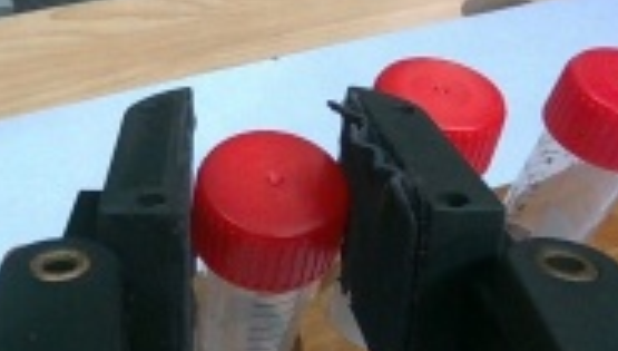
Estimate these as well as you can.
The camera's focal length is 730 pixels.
What's the depth to the red-capped tube at <265, 228>? A rough figure will do.
8 cm
The point at <48, 212>: more than 53 cm from the lens or not? Return a boolean.
False
What distance separates the point at <118, 252> from the camera? A rough figure will do.
7 cm
Report the depth value at the point at <55, 275>. A rough figure will do.
7 cm
Let me know the depth of the point at <329, 202>. A rough figure will do.
9 cm
Give the depth of the point at <88, 252> relative to the camera. A rough figure will do.
7 cm
How far away from the viewer does the point at <15, 212> sit? A rough figure will do.
25 cm
what depth is the point at <516, 75> at
A rough figure will do.
34 cm
